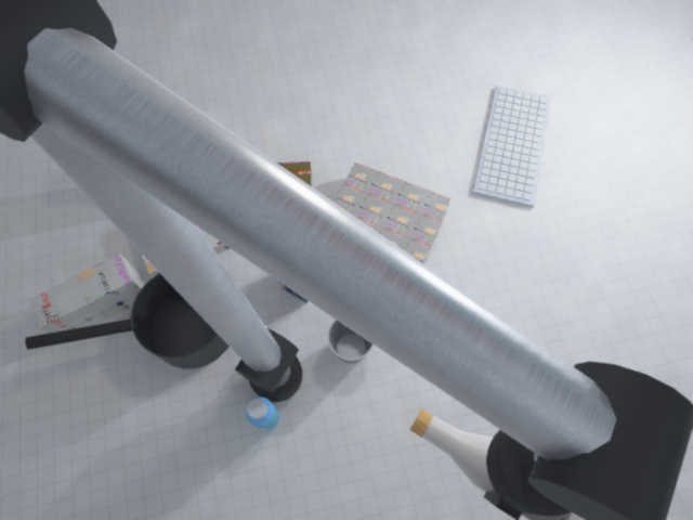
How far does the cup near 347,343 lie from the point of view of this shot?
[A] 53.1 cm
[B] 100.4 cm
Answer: [B] 100.4 cm
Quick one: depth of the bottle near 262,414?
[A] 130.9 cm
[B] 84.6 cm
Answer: [B] 84.6 cm
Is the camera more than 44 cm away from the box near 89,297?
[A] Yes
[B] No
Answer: [A] Yes
